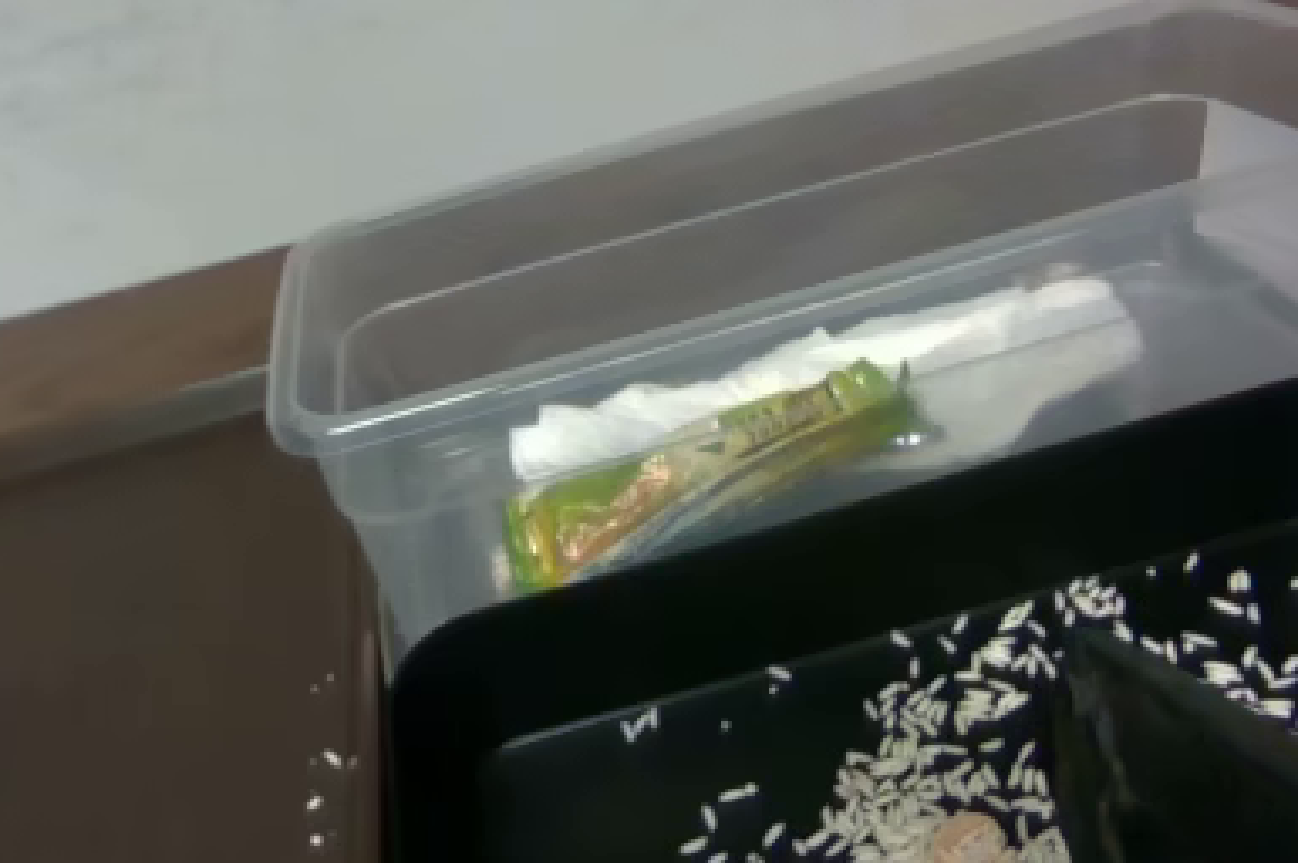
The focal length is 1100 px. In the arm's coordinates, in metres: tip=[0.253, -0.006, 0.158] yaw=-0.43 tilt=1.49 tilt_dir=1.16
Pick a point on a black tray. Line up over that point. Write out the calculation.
Black tray: pixel (544, 807)
Spot straight below the gripper: below the image
Offset right in the image ≈ -0.034 m
Offset up in the image ≈ 0.117 m
Image right, in the arm's axes = (cos(yaw), sin(yaw)) = (cos(-0.43), sin(-0.43)) = (0.909, -0.417)
Image up, in the arm's axes = (-sin(yaw), cos(yaw)) = (0.417, 0.909)
Move = offset right × image right + offset up × image up = -0.034 × (0.909, -0.417) + 0.117 × (0.417, 0.909) = (0.018, 0.121) m
Goal = tip + move = (0.253, -0.006) + (0.018, 0.121) = (0.271, 0.115) m
Length of the move = √(0.018² + 0.121²) = 0.122 m
Lined up before moving (within 0.02 m)? 0.122 ≥ 0.02, so no
